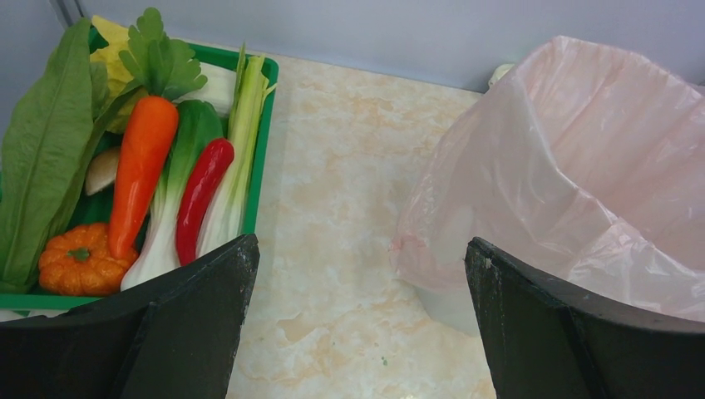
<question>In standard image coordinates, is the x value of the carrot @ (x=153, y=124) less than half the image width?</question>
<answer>yes</answer>
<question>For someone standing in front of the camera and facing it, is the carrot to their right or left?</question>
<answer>right</answer>
